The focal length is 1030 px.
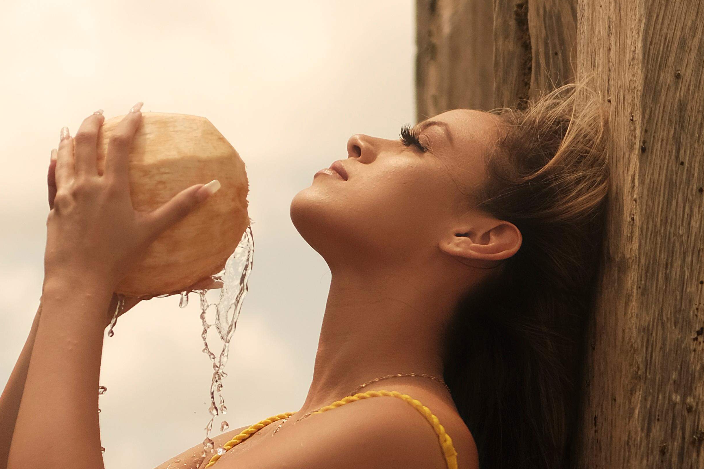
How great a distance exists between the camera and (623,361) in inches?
83.9

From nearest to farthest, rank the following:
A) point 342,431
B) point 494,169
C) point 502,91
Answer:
point 342,431, point 494,169, point 502,91

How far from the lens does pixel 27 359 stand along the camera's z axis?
93.9 inches

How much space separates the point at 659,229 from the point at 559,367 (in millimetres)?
440

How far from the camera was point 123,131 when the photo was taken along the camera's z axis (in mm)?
2135

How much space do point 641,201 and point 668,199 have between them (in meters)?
0.05

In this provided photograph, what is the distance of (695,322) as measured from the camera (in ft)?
6.79

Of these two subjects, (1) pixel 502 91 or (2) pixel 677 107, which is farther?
(1) pixel 502 91

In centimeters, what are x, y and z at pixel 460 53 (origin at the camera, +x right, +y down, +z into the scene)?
(48, -81, 465)

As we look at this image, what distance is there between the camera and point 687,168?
6.87ft

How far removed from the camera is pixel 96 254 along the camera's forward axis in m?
2.05

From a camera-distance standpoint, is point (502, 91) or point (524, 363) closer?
point (524, 363)

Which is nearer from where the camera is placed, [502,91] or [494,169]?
[494,169]

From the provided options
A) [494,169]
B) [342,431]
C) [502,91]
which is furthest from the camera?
[502,91]

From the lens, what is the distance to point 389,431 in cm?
203

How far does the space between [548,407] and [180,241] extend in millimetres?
916

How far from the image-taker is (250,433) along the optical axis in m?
2.63

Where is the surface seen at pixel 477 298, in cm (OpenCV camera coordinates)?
(29, 15, 241)

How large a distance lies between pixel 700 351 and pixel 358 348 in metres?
0.72

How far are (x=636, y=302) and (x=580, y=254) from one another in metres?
0.26

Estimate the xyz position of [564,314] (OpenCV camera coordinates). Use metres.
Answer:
(0.48, 0.18, 2.38)

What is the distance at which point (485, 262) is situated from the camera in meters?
2.34

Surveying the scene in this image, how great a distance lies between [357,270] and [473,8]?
261 cm
